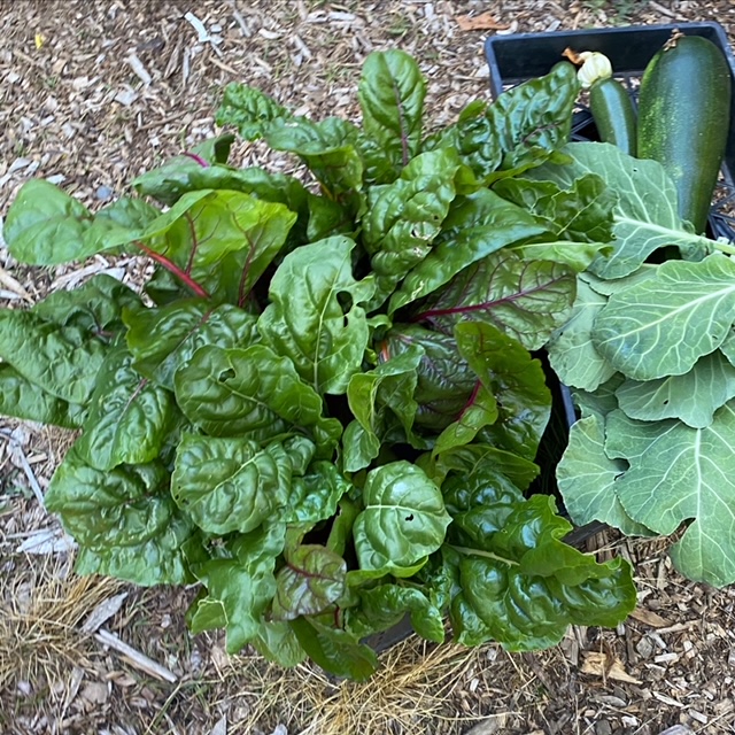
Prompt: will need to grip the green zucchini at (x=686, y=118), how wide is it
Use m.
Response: The breadth of the green zucchini at (x=686, y=118) is about 0.11m.

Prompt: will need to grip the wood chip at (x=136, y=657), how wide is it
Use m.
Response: The breadth of the wood chip at (x=136, y=657) is about 0.02m.

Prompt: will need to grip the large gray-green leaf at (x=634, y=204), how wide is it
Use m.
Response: The breadth of the large gray-green leaf at (x=634, y=204) is about 0.20m.

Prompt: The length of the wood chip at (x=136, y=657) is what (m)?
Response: The longest side of the wood chip at (x=136, y=657) is approximately 0.13m.

